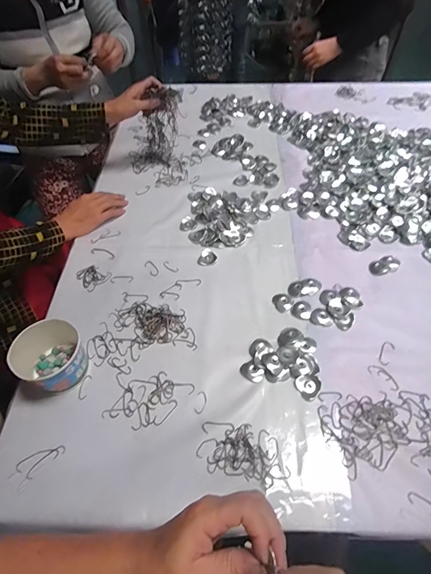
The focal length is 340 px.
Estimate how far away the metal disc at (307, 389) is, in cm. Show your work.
Opposite edges: (294, 384), (321, 384)
True size ~ 4.0 cm
Size in pixels = 321 - 294 = 27 px
Depth = focal length * true size / size in pixels = 340 * 4.0 / 27 = 50.4 cm
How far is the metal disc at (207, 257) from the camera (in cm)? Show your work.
Opposite edges: (198, 258), (217, 258)
True size ~ 3.7 cm
Size in pixels = 217 - 198 = 19 px
Depth = focal length * true size / size in pixels = 340 * 3.7 / 19 = 66.2 cm
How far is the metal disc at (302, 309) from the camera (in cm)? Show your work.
Opposite edges: (290, 310), (311, 310)
True size ~ 3.6 cm
Size in pixels = 311 - 290 = 21 px
Depth = focal length * true size / size in pixels = 340 * 3.6 / 21 = 58.3 cm
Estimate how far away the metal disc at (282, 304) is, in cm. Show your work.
Opposite edges: (271, 301), (294, 301)
True size ~ 3.9 cm
Size in pixels = 294 - 271 = 23 px
Depth = focal length * true size / size in pixels = 340 * 3.9 / 23 = 57.7 cm
